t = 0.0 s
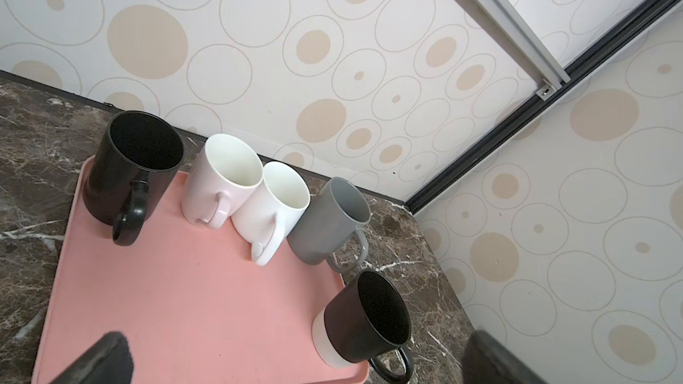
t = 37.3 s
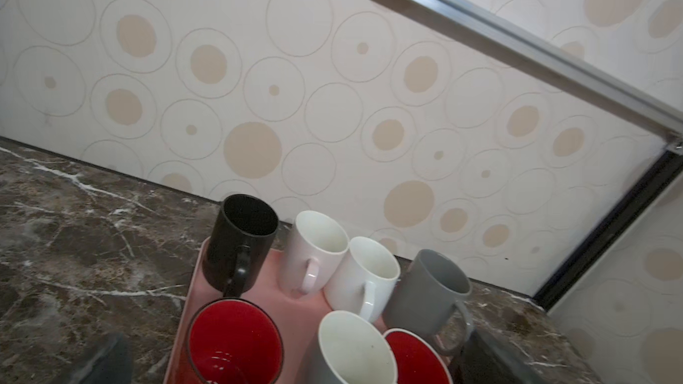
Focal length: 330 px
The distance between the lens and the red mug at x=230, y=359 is 34.7 centimeters.
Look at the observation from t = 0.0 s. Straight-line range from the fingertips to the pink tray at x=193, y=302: 31.4 centimeters.
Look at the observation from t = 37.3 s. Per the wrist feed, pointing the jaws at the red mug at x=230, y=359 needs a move down.
